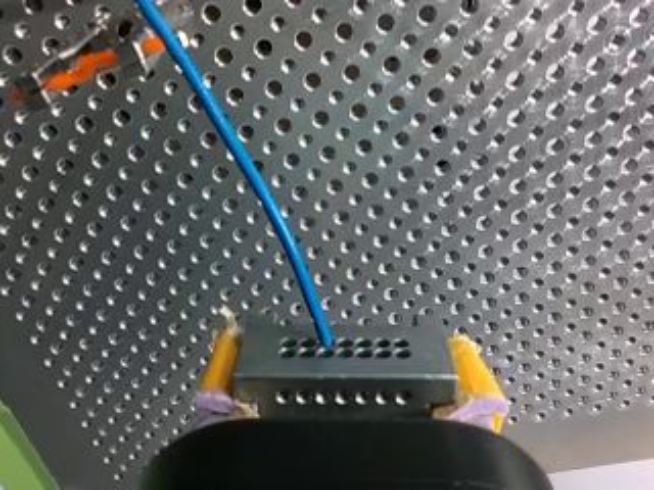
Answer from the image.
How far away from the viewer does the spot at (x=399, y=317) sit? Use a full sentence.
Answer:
The camera is separated from the spot at (x=399, y=317) by 15.6 inches.
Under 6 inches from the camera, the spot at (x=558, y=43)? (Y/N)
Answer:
N
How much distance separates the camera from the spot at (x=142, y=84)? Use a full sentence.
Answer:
Seen from the camera, the spot at (x=142, y=84) lies at a depth of 12.3 inches.
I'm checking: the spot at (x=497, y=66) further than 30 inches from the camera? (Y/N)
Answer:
N
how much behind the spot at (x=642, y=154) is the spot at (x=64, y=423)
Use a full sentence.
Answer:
How much farther the spot at (x=64, y=423) is than the spot at (x=642, y=154) from the camera: 4.3 inches.
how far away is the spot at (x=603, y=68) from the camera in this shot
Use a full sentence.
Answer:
The distance between the lens and the spot at (x=603, y=68) is 12.2 inches.
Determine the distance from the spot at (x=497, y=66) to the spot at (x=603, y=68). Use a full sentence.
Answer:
Measured in 3D, the distance from the spot at (x=497, y=66) to the spot at (x=603, y=68) is 2.1 inches.
